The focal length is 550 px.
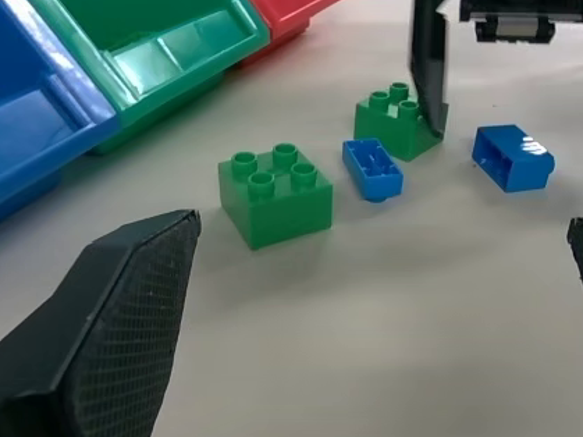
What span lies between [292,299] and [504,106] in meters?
0.178

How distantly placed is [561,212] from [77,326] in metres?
0.195

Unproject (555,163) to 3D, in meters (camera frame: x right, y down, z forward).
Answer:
(0.119, -0.025, 0.233)

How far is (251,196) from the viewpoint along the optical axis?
188 mm

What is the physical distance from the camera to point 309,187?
0.193m

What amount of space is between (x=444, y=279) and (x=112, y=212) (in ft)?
0.412

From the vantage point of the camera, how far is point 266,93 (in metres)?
0.307

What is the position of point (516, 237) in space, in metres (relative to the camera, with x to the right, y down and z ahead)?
(0.084, 0.007, 0.196)

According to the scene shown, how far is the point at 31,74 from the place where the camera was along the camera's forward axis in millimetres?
198

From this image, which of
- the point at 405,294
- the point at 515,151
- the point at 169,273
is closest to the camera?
the point at 169,273

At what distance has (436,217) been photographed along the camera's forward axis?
0.684 ft

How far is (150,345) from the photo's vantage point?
0.079m

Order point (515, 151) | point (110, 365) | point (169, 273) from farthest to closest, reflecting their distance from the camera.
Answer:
point (515, 151) → point (169, 273) → point (110, 365)

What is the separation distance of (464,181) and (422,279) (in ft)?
0.226

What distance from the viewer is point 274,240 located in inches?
7.71

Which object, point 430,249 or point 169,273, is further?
point 430,249

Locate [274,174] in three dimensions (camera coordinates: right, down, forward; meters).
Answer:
(-0.006, -0.016, 0.201)

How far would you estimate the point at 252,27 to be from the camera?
29.0cm

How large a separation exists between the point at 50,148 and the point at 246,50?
0.436 feet

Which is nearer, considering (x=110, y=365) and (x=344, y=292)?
(x=110, y=365)

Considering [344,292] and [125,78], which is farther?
[125,78]

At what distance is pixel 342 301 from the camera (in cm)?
17.1

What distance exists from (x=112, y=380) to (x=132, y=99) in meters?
0.168
